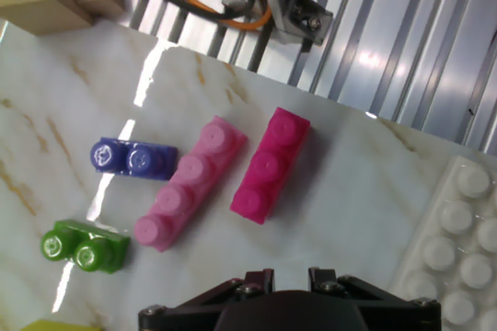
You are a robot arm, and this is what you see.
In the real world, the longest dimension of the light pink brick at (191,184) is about 12 cm.
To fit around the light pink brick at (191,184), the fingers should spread 3 cm.
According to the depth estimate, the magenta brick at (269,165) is 32 cm from the camera.
